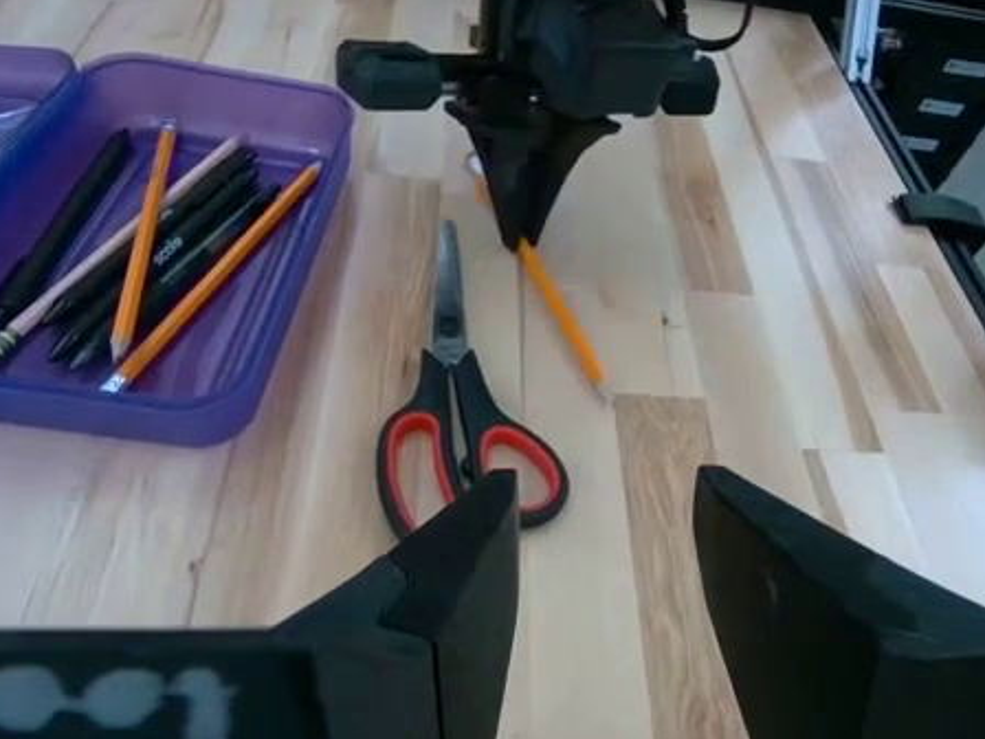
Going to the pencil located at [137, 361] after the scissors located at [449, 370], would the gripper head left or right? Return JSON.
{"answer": "left"}

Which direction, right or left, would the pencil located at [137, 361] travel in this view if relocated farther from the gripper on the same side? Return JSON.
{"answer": "left"}

